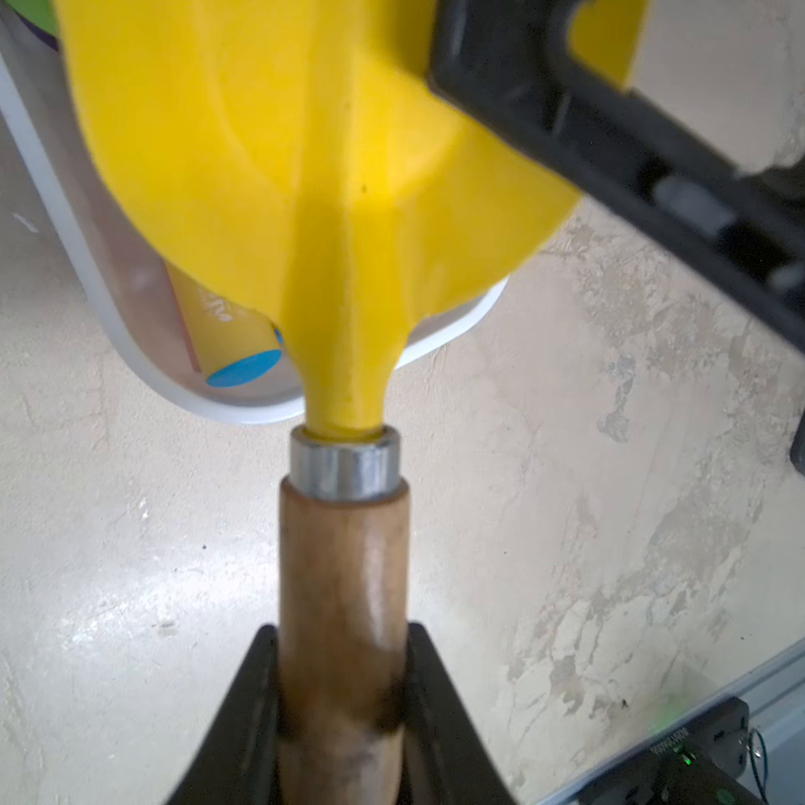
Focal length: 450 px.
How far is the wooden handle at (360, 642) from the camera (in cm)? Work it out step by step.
Actual size: about 2.0 cm
Edges: (278, 641), (406, 644)
Size in the image = sqrt((406 - 278)^2 + (644 - 641)^2) = 128 px
Depth = focal length * actual size / size in the image = 450 * 2.0 / 128 = 7.0 cm
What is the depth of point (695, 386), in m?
0.341
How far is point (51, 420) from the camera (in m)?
0.183
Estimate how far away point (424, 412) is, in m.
0.251
